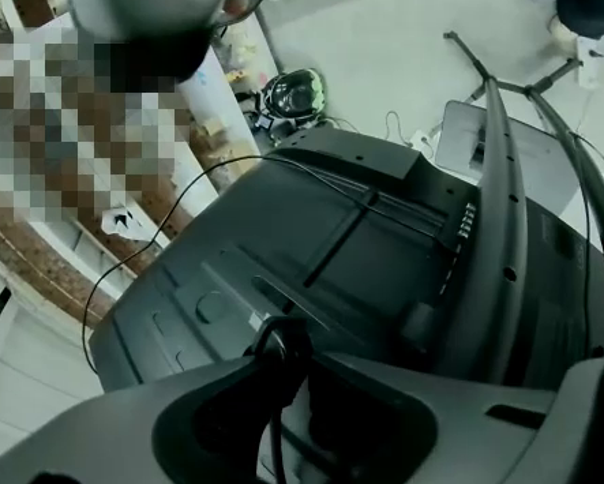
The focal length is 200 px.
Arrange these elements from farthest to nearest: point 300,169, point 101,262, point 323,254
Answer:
1. point 101,262
2. point 300,169
3. point 323,254

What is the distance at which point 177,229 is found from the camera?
65.30 inches

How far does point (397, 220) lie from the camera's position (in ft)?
0.908

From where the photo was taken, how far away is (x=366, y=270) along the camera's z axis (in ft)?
0.794

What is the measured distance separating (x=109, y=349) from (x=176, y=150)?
1.078 meters

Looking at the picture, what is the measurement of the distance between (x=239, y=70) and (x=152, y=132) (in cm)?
88.3

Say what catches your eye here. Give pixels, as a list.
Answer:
- black cable (278, 436)

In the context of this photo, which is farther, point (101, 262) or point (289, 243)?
point (101, 262)

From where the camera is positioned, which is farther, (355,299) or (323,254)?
(323,254)

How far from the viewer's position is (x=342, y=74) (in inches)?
45.15

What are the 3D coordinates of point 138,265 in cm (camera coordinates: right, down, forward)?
(-138.0, 18.4, 143.3)

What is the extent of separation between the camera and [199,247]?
0.324 meters

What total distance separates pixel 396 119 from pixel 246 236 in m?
1.330

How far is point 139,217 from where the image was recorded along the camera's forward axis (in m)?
0.912

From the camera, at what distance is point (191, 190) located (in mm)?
1176

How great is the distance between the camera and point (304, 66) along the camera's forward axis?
1.248 m

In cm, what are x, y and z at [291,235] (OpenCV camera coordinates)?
(-1.6, -1.0, 29.9)

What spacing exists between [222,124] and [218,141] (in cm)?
13.6
